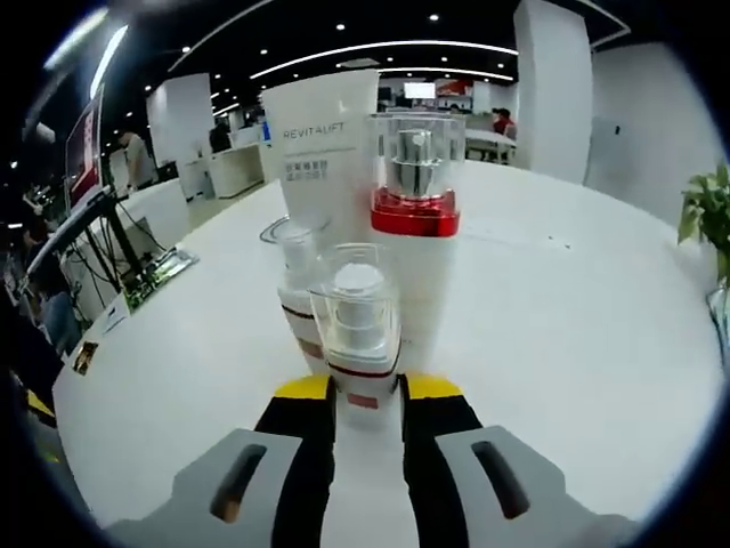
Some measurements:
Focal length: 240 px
the tall white tube near (323,148) depth (from camera) (cm)	9.8
closer one (the point at (300,315), the red collar near (415,219))	red collar near (415,219)
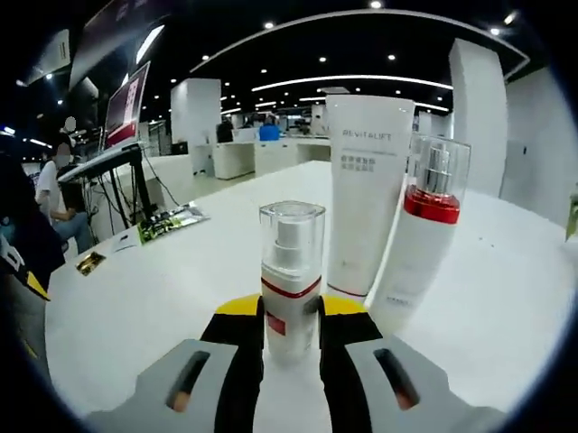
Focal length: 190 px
the red collar near (432,207) depth (from camera) (cm)	8.5
closer one (the point at (226,211), the point at (312,331))	point at (312,331)
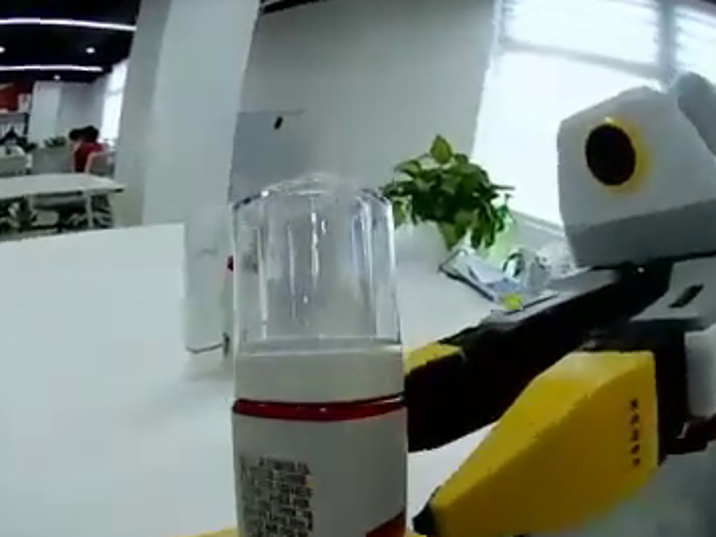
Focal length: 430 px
the white spray bottle near (320,493) depth (from camera) (cm)	6.2
closer one (the potted plant near (449,202), the point at (354,268))	point at (354,268)
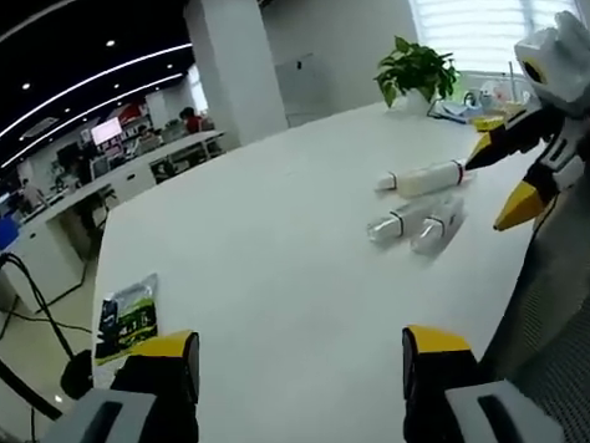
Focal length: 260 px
the point at (244,341) depth (from camera) (cm)	25.0
closer one (the white table near (260,260), the point at (100,174))	white table near (260,260)
